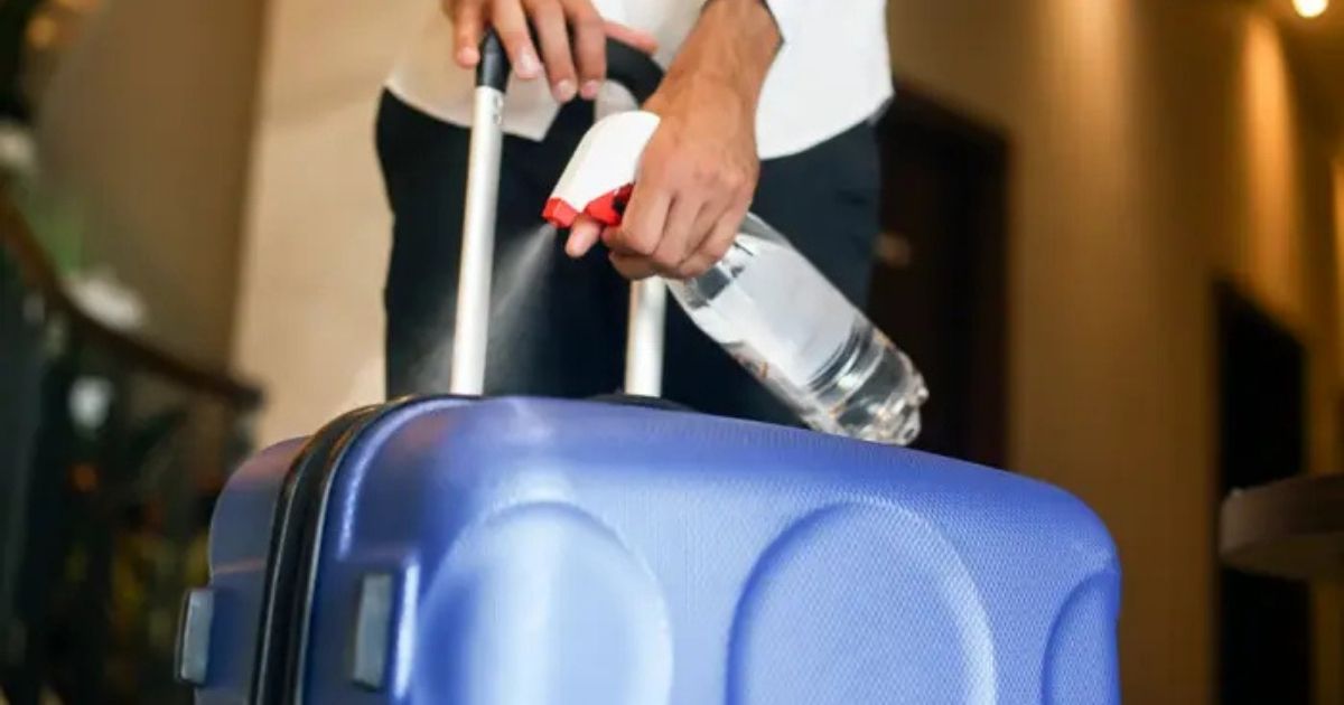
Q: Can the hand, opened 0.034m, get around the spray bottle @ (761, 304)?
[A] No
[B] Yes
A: [A]
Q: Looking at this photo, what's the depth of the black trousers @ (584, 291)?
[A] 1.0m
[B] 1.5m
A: [B]
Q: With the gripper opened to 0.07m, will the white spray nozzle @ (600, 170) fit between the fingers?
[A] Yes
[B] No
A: [A]
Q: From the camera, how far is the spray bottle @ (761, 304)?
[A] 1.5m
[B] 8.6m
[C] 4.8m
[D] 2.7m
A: [A]
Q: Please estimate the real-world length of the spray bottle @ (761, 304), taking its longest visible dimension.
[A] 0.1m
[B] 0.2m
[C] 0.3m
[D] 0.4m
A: [C]
